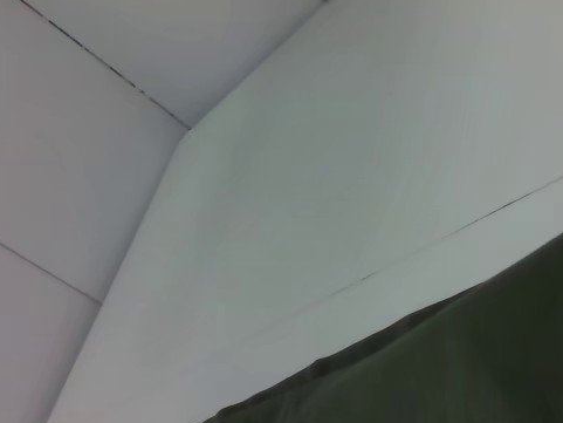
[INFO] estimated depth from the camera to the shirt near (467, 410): 336 millimetres.
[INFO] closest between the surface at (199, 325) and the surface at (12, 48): The surface at (199, 325).
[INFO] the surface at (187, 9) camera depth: 1078 millimetres.
